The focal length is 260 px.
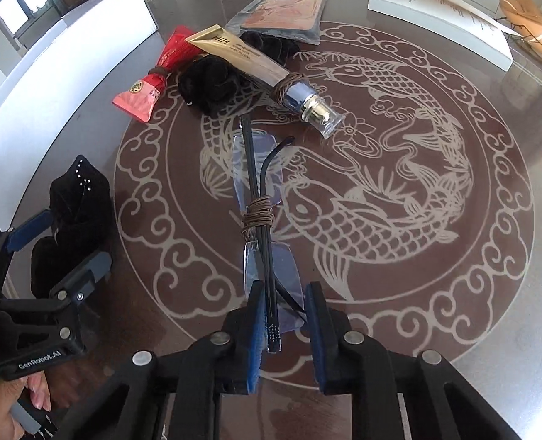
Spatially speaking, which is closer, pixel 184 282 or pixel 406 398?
pixel 406 398

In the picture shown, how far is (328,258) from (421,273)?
58 millimetres

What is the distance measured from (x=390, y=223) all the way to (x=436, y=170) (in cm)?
5.8

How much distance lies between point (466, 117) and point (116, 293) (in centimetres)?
31.2

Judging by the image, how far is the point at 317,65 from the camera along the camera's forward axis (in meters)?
0.197

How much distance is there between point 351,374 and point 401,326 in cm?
7.7

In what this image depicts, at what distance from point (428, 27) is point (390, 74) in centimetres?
15.2

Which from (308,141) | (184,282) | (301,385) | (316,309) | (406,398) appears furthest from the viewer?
(308,141)

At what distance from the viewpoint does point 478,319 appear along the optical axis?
0.366ft

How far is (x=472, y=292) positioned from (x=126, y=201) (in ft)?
0.822

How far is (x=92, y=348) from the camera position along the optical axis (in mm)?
140

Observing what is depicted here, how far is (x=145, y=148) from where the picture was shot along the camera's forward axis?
190mm

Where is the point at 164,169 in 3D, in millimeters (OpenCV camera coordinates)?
(-80, -38, 179)

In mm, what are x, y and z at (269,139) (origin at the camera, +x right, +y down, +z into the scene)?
(-2, -56, 173)

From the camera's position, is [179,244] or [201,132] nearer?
[179,244]

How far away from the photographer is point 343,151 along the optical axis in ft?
0.534

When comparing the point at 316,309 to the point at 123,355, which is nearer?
the point at 316,309

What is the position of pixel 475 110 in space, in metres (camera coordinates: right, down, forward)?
(0.186, -0.103, 0.162)

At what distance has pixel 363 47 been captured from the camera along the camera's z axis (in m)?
0.202

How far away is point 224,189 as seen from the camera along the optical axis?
0.165 m

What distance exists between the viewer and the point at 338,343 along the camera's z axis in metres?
0.074

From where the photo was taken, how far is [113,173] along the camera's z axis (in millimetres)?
188

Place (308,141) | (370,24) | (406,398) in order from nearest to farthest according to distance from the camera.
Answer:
(406,398), (308,141), (370,24)
